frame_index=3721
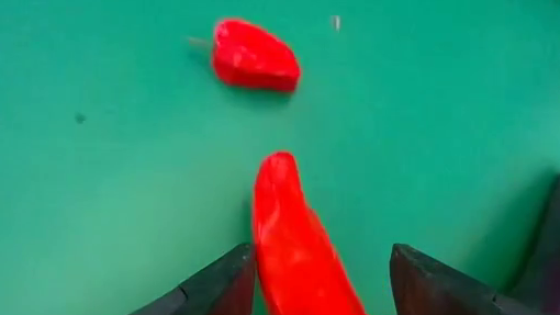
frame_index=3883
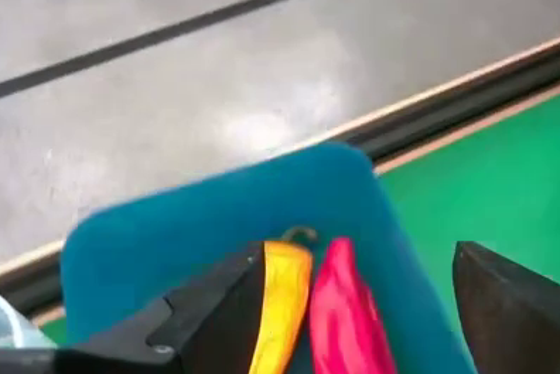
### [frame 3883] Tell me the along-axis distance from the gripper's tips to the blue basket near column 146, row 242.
3.9 in

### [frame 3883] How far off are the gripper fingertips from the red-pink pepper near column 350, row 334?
3.4 in

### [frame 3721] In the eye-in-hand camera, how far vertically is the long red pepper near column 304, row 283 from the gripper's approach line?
Down: 0.3 in

